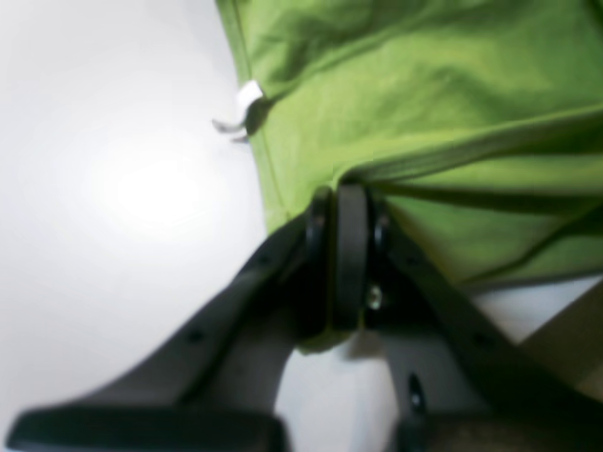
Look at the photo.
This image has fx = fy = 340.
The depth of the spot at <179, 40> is 17.5 cm.
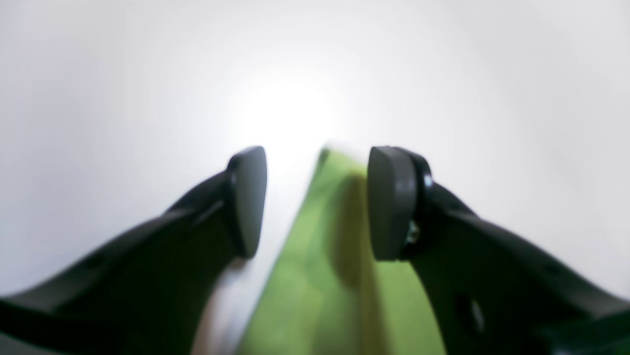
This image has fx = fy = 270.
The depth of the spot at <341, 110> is 15.9 cm.
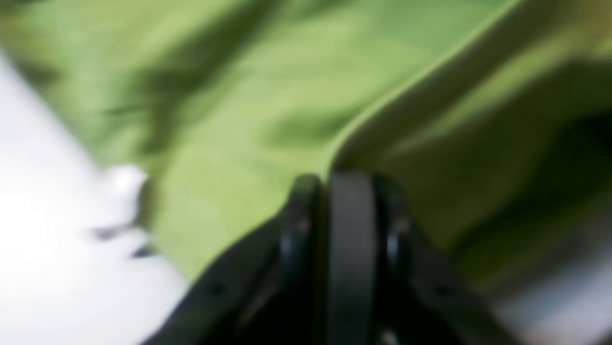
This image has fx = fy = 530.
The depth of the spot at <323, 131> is 16.8 cm.
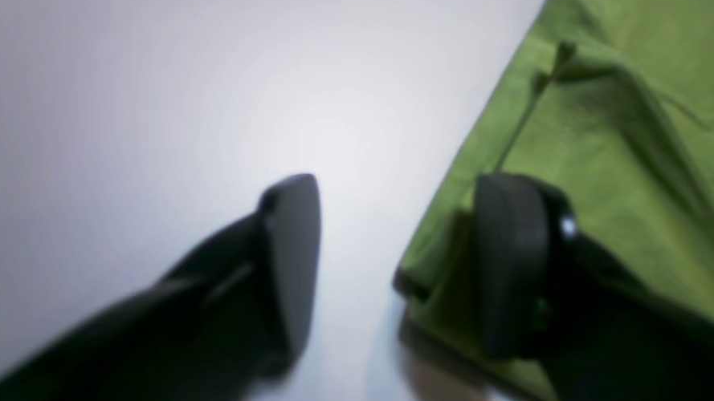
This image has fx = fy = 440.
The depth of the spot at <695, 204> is 13.9 cm.
